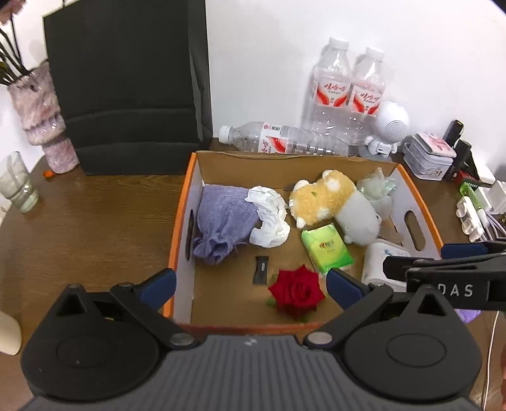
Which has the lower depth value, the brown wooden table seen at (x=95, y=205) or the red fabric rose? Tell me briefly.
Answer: The red fabric rose.
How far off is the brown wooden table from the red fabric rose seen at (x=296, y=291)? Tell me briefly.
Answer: The distance is about 34.3 cm.
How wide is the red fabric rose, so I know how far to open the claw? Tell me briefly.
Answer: 5.4 cm wide.
